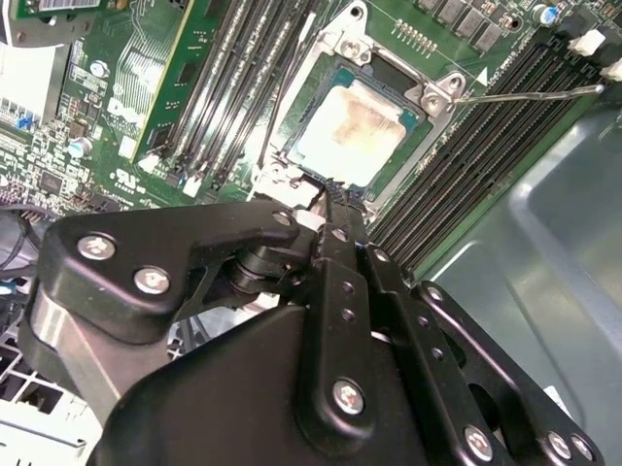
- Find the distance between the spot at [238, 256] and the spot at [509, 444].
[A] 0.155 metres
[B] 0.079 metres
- [B]
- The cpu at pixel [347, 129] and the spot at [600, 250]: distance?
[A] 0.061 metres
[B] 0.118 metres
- [B]
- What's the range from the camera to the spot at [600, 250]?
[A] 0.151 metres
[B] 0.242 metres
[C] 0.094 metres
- [A]
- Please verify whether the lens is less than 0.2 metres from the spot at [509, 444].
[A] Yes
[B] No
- [A]
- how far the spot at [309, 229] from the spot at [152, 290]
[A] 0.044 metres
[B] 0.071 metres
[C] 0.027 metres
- [B]
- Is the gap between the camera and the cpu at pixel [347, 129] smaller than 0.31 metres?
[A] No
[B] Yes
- [B]
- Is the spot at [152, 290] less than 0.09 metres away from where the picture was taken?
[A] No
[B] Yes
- [B]
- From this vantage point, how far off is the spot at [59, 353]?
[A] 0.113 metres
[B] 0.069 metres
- [B]
